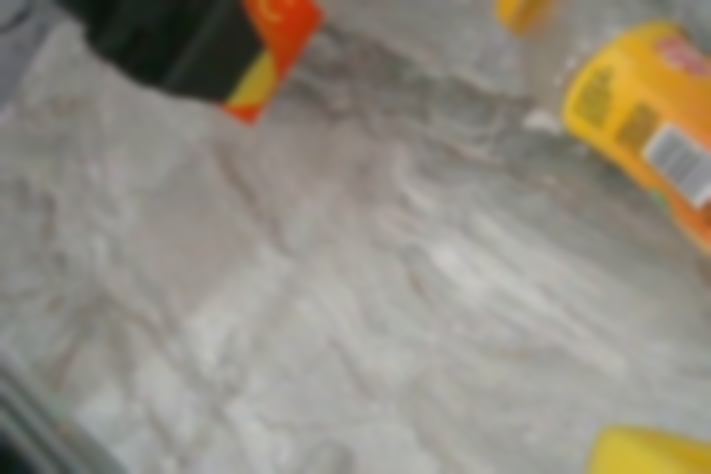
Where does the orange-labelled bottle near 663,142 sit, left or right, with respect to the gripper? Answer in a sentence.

In this image, the orange-labelled bottle near 663,142 sits on the gripper's right.

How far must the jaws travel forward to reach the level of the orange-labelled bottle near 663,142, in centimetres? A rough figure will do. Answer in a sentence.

The forward offset of the orange-labelled bottle near 663,142 from the gripper's fingertips along the tool axis is 18 cm.

